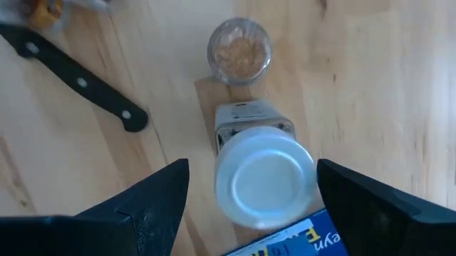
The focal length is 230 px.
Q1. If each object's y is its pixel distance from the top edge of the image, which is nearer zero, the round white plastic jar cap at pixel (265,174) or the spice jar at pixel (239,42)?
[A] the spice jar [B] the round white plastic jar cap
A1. A

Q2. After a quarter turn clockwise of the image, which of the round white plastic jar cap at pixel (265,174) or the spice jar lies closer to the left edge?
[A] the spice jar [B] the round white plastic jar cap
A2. B

